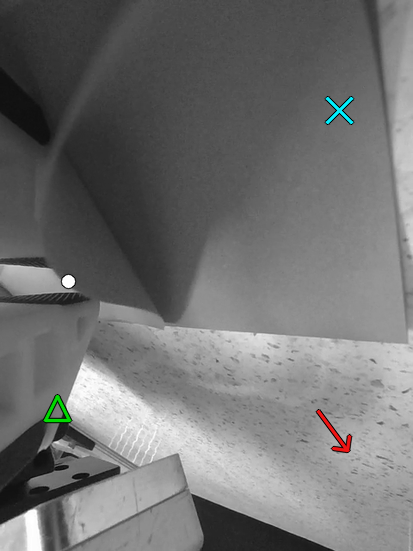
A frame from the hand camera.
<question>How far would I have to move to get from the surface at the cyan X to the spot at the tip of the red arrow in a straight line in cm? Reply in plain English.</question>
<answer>As the crow flies, the surface at the cyan X to the spot at the tip of the red arrow is 14.1 centimetres.</answer>
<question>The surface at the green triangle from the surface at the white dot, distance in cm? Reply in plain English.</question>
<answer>The distance separating the surface at the green triangle and the surface at the white dot is roughly 2.6 centimetres.</answer>
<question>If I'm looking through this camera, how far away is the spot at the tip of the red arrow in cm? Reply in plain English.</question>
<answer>The spot at the tip of the red arrow has a depth from the camera of 14.0 centimetres.</answer>
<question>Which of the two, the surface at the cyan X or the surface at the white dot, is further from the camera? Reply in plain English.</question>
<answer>Of the pair the surface at the cyan X and the surface at the white dot, the one farther out is the surface at the white dot.</answer>
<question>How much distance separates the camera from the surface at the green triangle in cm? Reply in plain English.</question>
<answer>Seen from the camera, the surface at the green triangle lies at a depth of 6.6 centimetres.</answer>
